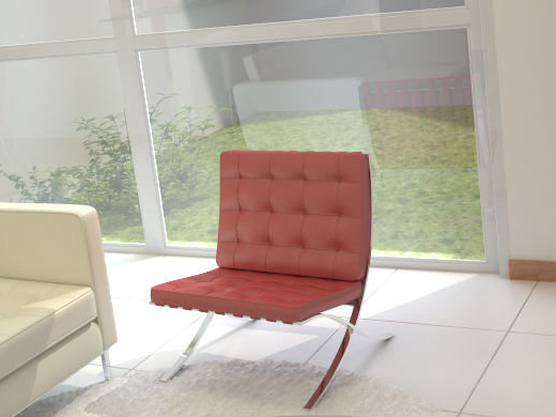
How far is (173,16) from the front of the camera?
4.99 metres

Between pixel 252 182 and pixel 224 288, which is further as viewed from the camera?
pixel 252 182

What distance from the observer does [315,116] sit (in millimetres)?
4785

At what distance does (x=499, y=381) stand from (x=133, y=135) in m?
2.62

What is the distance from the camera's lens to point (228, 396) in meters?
3.66

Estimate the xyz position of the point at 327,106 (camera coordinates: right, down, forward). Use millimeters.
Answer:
(249, -513, 4739)

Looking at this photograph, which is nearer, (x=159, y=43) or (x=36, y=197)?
(x=159, y=43)

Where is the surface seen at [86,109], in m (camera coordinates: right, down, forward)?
(-1.12, -0.57, 5.43)

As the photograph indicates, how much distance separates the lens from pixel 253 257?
4.00 meters

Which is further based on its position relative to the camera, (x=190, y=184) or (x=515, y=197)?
(x=190, y=184)

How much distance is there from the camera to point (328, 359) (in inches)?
153

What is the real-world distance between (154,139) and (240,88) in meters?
0.65

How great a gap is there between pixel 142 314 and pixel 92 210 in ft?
3.31

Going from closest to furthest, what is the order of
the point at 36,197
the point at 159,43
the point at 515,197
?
the point at 515,197 → the point at 159,43 → the point at 36,197

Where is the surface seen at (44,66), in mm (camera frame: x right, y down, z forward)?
(-1377, -833, 5480)

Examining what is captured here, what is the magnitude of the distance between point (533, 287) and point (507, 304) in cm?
23

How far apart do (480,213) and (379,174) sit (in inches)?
20.7

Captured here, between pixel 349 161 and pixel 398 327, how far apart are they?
2.65 ft

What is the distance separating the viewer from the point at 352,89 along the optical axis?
15.3ft

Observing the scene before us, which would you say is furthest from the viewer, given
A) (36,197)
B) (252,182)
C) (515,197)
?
(36,197)

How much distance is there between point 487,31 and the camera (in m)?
4.21

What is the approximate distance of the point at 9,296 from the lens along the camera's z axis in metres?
3.72

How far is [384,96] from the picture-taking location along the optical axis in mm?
4591
